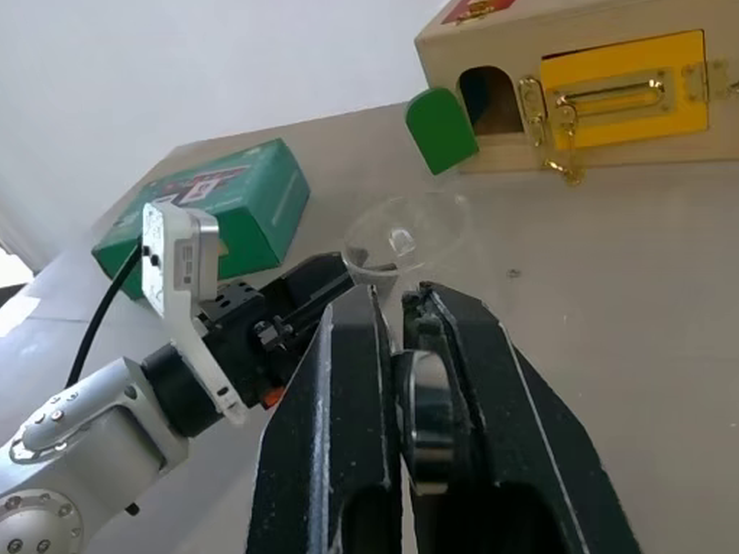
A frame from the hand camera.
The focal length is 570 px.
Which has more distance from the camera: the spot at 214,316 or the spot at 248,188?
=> spot at 248,188
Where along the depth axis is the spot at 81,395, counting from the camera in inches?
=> 10.2
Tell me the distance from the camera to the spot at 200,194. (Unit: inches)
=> 21.8
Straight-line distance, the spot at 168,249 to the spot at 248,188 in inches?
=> 11.1
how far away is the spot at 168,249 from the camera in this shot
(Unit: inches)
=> 9.5
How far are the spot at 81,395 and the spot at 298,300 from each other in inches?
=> 4.6
